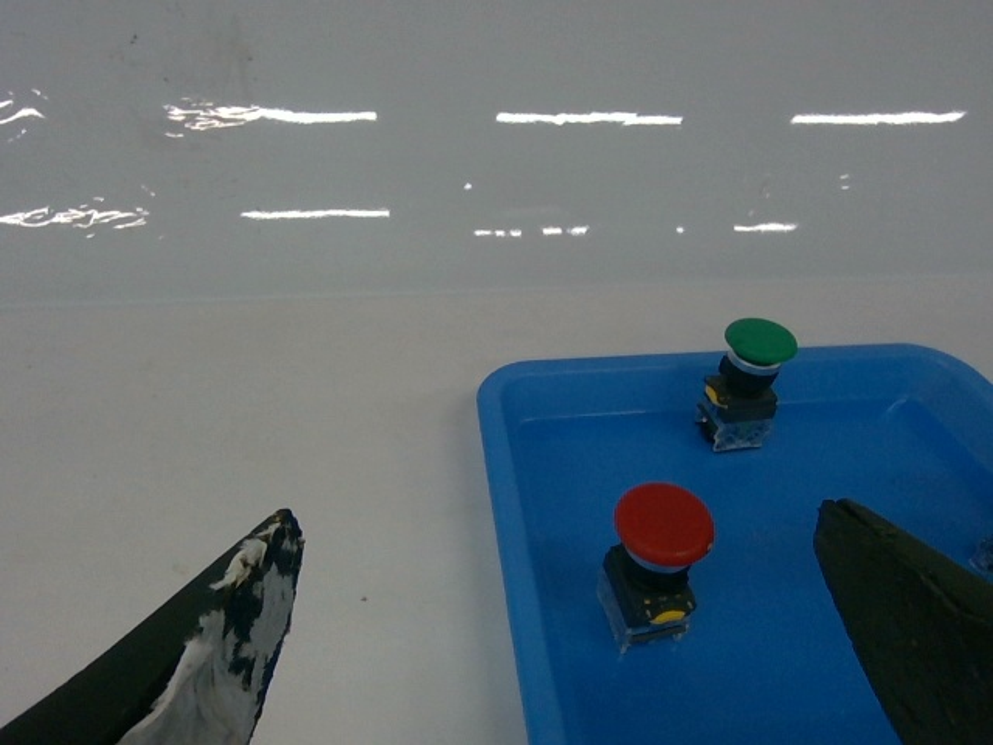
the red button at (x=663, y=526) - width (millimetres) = 38
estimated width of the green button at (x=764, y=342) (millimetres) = 38
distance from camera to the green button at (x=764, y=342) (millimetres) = 339
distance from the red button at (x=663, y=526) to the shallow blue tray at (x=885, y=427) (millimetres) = 251
